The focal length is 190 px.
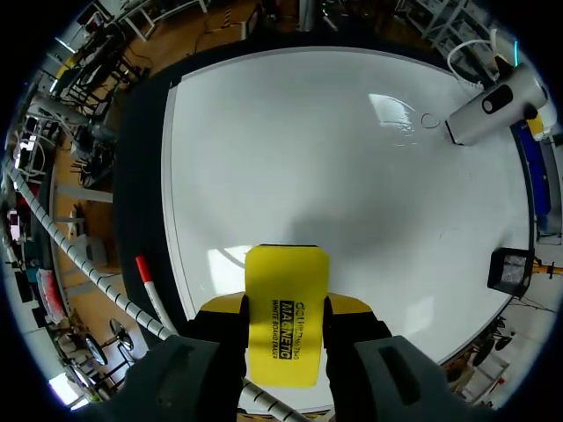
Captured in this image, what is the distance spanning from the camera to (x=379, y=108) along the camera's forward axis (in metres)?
0.191

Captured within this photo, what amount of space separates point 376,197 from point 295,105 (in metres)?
0.144

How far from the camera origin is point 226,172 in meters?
0.194

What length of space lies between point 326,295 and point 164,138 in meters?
0.267

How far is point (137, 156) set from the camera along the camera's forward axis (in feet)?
0.676

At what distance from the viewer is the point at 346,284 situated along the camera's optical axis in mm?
184

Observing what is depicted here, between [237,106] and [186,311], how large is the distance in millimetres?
268

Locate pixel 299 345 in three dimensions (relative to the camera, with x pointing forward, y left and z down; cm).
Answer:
(9.0, -0.8, 7.7)

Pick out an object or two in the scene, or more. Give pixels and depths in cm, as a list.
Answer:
- flat yellow eraser [288,282]: 9.6 cm

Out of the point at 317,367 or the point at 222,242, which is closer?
the point at 317,367

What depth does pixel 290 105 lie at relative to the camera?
195 millimetres

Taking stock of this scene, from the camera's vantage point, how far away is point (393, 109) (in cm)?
19.0

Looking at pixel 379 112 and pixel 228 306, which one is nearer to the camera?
pixel 228 306

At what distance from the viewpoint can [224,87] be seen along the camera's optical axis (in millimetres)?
201

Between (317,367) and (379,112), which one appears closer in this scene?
(317,367)

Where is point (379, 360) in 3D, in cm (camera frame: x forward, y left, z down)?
(4.3, -3.2, 4.9)

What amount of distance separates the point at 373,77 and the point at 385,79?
22mm

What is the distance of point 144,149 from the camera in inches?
8.08
